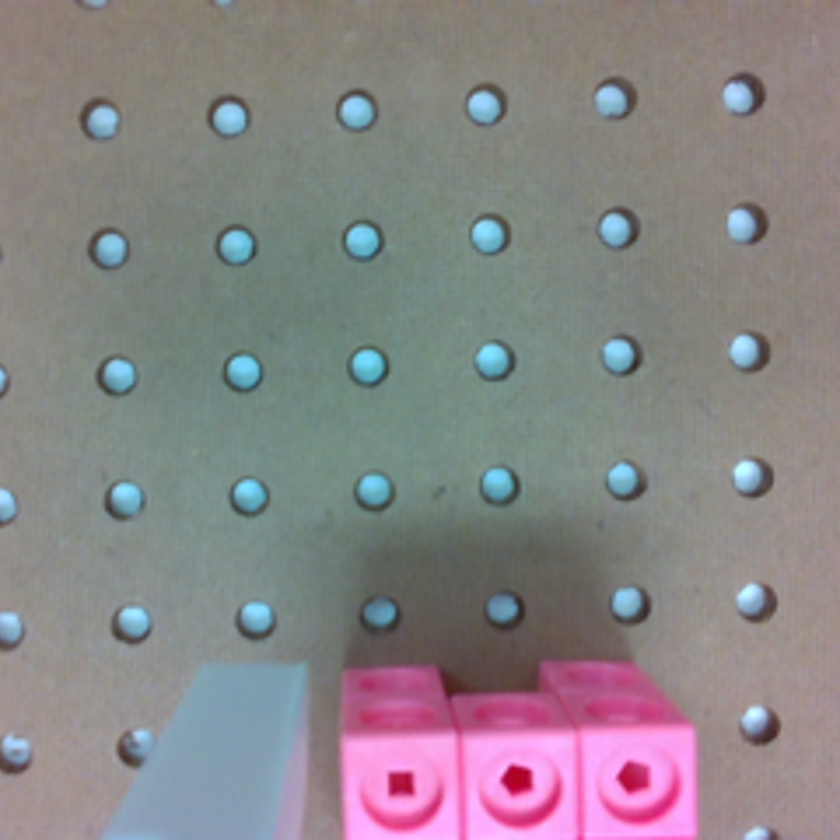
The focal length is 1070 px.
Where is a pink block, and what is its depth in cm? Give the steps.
Position in the image: (519, 736)
Opposite edges: (463, 769), (575, 763)
Span in the image = sqrt((575 - 463)**2 + (769 - 763)**2) = 112 px
Actual span ~ 1.8 cm
Depth = focal length * actual span / span in the image = 1070 * 1.8 / 112 = 17.2 cm
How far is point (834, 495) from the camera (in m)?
0.217
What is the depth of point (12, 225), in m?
0.214
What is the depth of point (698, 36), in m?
0.212
